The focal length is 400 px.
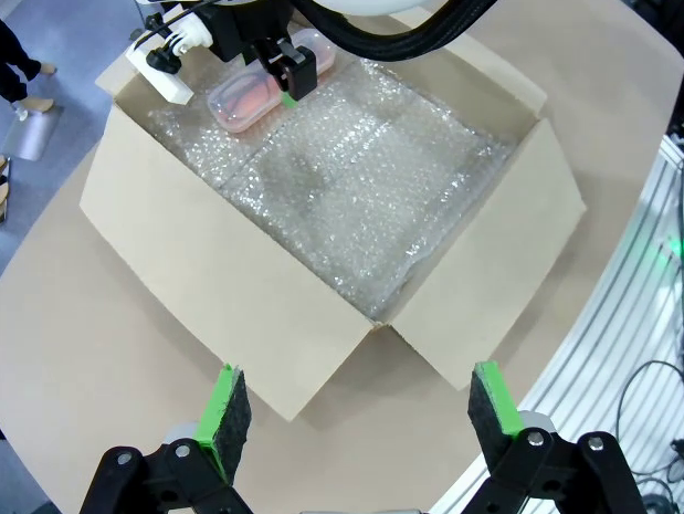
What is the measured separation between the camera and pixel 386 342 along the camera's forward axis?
393mm

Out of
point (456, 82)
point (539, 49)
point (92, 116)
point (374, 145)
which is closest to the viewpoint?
point (456, 82)

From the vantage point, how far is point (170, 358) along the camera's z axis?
39.2 centimetres

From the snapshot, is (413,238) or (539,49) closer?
(413,238)

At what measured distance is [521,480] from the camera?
75mm

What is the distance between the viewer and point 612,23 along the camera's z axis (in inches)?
18.93

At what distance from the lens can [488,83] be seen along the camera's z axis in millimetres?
353

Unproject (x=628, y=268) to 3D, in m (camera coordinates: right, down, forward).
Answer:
(0.477, 0.016, 0.549)

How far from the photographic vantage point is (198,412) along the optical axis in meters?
0.38

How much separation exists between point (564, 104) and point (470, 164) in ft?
0.60

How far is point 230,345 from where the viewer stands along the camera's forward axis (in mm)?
343

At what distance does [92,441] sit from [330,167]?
42.2 centimetres

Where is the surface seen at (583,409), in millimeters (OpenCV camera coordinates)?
(370, 231, 503)

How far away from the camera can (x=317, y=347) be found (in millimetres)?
309

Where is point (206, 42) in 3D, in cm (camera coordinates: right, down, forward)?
(-11.3, -17.9, 28.9)

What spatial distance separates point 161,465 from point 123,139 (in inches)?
14.00

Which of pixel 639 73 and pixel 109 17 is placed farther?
pixel 109 17

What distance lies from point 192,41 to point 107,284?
0.29 metres

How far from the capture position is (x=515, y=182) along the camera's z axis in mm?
315

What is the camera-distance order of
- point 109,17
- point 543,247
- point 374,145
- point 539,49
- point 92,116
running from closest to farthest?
1. point 543,247
2. point 374,145
3. point 539,49
4. point 92,116
5. point 109,17

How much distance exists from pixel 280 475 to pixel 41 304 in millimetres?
361

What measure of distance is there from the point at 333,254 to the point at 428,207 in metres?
0.11
